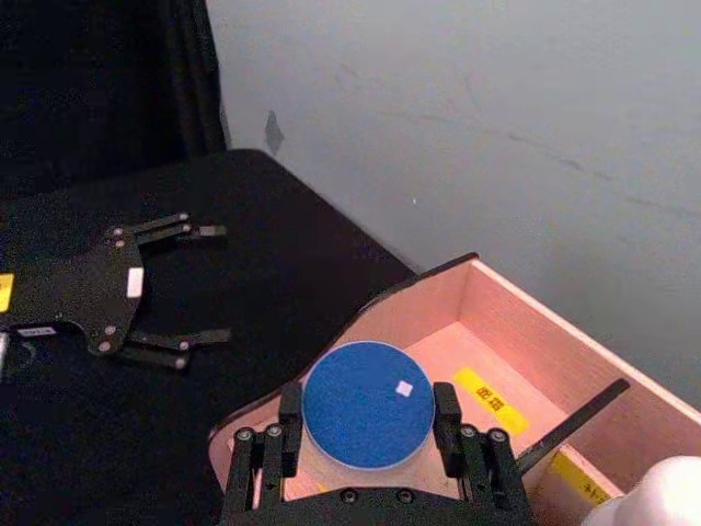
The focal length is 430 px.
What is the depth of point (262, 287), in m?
0.465
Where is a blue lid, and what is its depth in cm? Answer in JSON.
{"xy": [368, 395], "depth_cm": 15.5}
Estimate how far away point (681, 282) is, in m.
0.263
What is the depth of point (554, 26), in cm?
27.2
